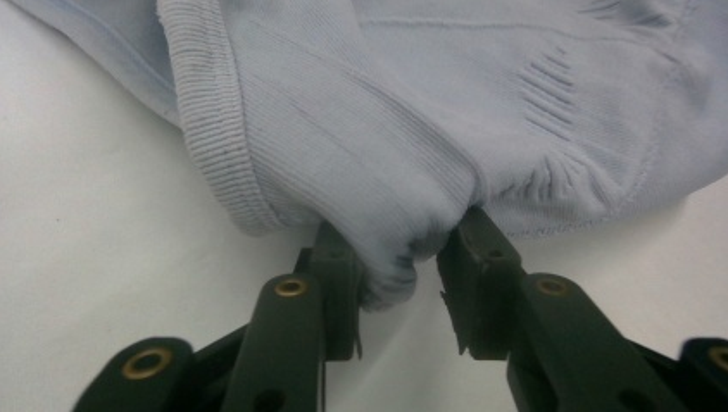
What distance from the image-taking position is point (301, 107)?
0.085 metres

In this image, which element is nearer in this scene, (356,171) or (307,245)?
(356,171)

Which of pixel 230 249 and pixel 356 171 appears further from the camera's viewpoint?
pixel 230 249

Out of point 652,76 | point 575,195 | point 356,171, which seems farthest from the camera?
point 652,76

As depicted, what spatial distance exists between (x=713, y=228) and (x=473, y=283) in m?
0.187

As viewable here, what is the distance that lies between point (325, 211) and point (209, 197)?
6.3 centimetres

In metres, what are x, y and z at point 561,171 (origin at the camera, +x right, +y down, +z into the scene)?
(0.054, -0.009, 0.101)

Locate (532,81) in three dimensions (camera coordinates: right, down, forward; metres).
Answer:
(0.054, -0.040, 0.120)

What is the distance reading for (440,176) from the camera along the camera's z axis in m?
0.088

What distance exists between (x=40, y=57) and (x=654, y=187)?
22.0cm

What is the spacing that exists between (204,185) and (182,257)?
2.7cm

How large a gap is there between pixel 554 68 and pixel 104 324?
159mm

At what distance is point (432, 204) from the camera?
0.085 metres

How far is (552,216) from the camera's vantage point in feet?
0.380

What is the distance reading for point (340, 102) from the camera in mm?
87

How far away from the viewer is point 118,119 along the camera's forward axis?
13.2 cm

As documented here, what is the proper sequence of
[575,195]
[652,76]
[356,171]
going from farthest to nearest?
[652,76], [575,195], [356,171]

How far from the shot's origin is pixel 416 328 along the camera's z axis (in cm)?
12.4

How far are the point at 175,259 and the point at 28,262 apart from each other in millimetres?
38

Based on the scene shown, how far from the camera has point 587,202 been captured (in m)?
0.108

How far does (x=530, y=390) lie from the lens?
64 millimetres

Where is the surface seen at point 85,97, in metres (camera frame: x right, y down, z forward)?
(-0.100, -0.039, 0.133)

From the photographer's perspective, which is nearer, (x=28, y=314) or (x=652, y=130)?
(x=28, y=314)
